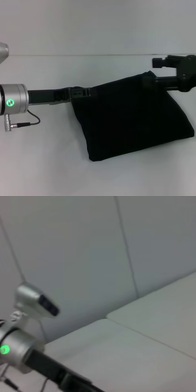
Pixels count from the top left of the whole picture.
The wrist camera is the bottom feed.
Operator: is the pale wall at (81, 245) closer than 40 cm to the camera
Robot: no
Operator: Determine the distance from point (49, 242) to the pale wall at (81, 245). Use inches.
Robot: I get 4.4 in.
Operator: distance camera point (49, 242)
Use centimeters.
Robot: About 78.7 cm from the camera.
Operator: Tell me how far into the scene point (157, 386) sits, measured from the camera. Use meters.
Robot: Point (157, 386) sits about 0.495 m away.
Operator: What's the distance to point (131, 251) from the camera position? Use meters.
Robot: About 0.932 m.
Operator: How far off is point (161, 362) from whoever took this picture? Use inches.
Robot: Estimated at 22.2 in.
